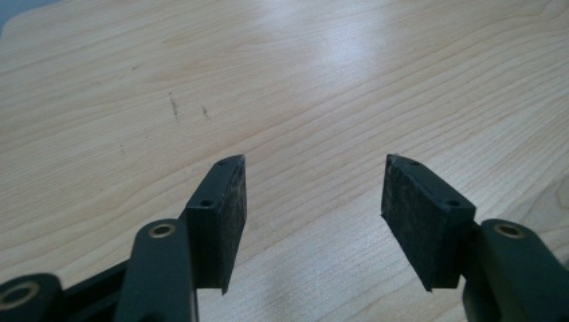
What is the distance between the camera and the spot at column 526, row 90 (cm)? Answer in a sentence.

The camera's distance to the spot at column 526, row 90 comes out to 19.6 cm.

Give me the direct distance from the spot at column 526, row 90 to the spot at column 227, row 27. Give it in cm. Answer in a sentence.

The 3D distance between the spot at column 526, row 90 and the spot at column 227, row 27 comes to 25.2 cm.

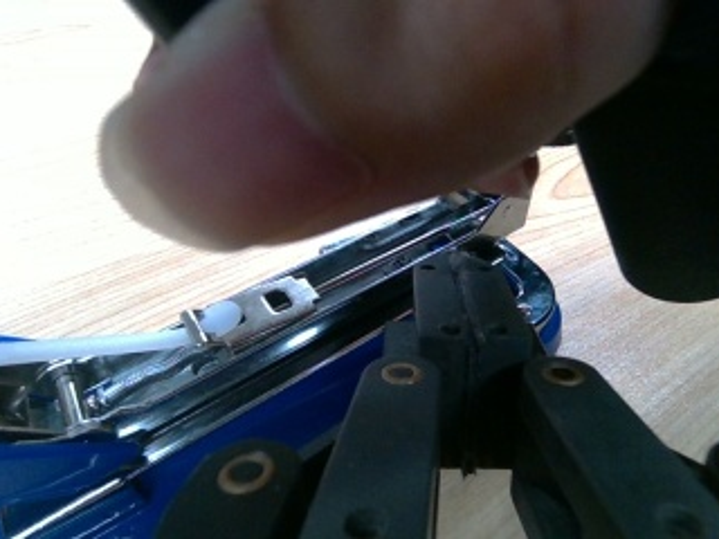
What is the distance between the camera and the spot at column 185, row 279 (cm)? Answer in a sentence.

The camera's distance to the spot at column 185, row 279 comes out to 15.0 cm.

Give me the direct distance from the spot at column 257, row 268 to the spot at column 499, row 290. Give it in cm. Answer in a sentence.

The 3D distance between the spot at column 257, row 268 and the spot at column 499, row 290 comes to 8.7 cm.

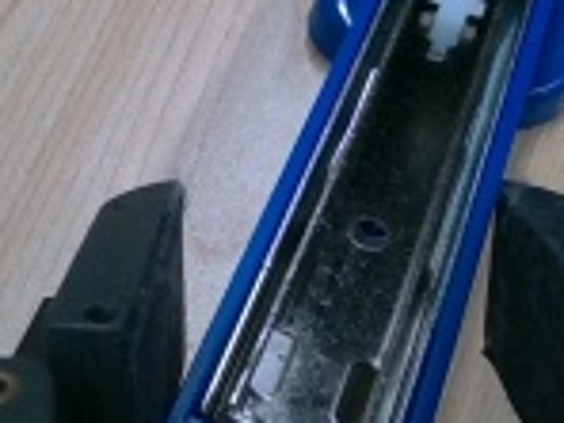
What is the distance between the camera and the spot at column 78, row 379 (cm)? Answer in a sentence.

The camera's distance to the spot at column 78, row 379 comes out to 7.0 cm.

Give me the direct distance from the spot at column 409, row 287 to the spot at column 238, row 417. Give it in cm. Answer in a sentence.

The 3D distance between the spot at column 409, row 287 and the spot at column 238, row 417 comes to 2.3 cm.

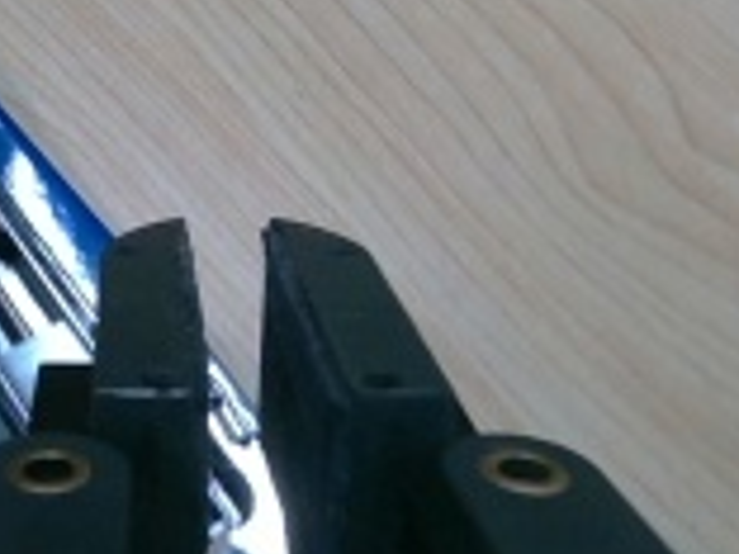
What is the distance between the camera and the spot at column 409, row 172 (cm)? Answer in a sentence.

The camera's distance to the spot at column 409, row 172 comes out to 21.5 cm.

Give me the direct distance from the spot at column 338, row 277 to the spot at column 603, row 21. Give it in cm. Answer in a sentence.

The 3D distance between the spot at column 338, row 277 and the spot at column 603, row 21 comes to 17.2 cm.

